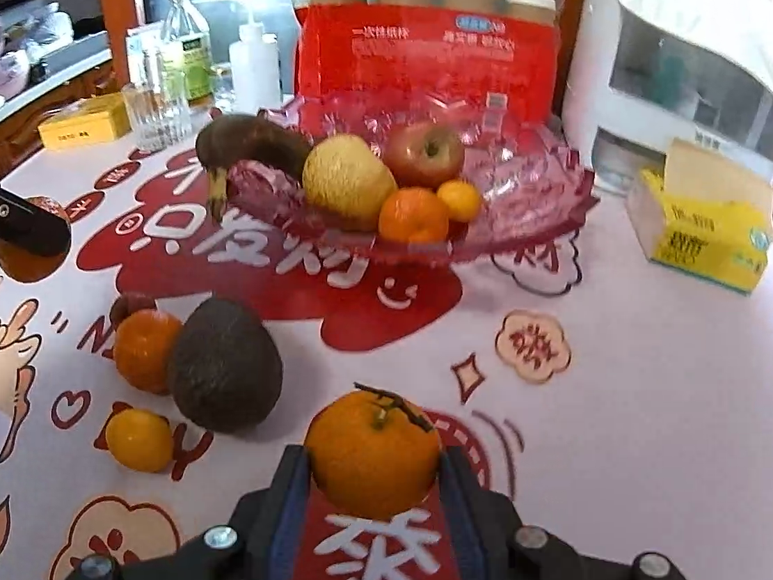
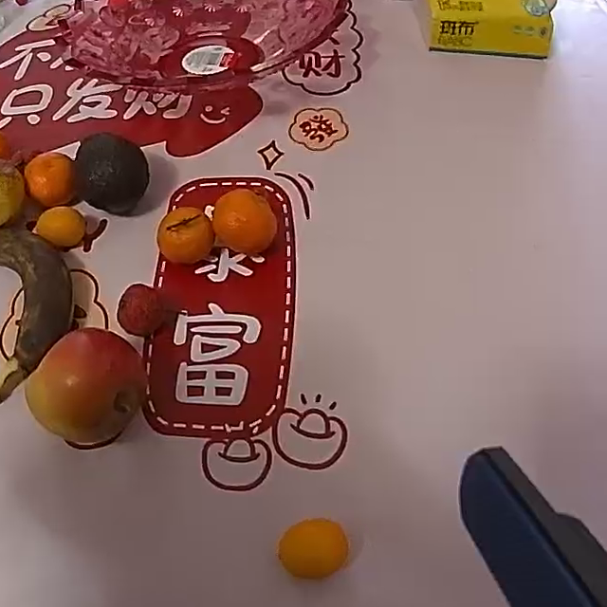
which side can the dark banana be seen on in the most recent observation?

Left.

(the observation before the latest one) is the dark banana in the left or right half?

Left.

